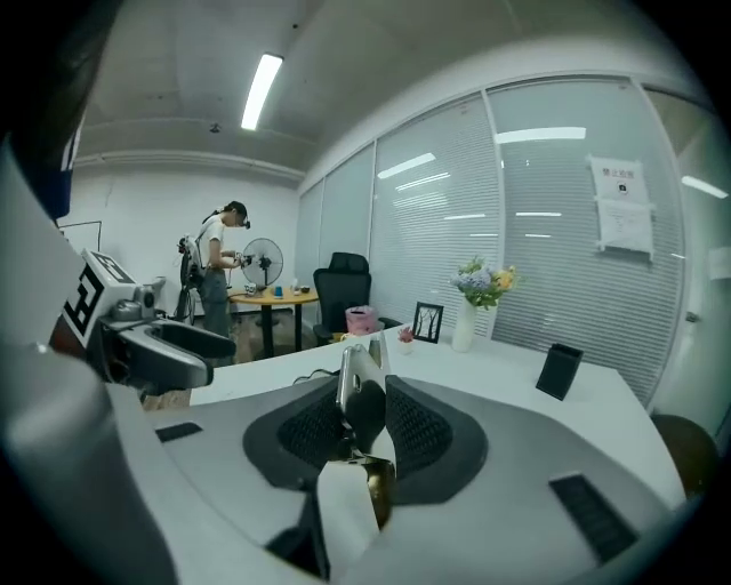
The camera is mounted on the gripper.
Q: Depth estimate for the spot at 247,368, please.
a: 38 cm b: 148 cm c: 76 cm d: 291 cm
A: a: 38 cm
Q: Can you tell me which is farther away, the person @ 213,286 or the spot at 364,144?
a: the spot at 364,144 b: the person @ 213,286
A: a: the spot at 364,144
Q: How far apart, point to point, are the spot at 364,144 and the person @ 213,286?
a: 197 cm b: 109 cm
A: a: 197 cm
Q: Distance of the spot at 297,146 relative to the spot at 513,328?
a: 414 cm b: 223 cm c: 121 cm d: 65 cm
A: a: 414 cm
Q: is the spot at 390,198 further away than 210 cm from cam
a: Yes b: No
A: b: No
Q: depth check: the spot at 406,349 vs the spot at 513,328, which is farther
a: the spot at 406,349 b: the spot at 513,328
A: b: the spot at 513,328
Q: From the spot at 406,349, how far is the spot at 402,215?
a: 19 cm b: 34 cm c: 61 cm d: 108 cm
A: d: 108 cm
Q: Compared with the spot at 297,146, is the spot at 402,215 closer to the camera?
a: Yes b: No
A: a: Yes
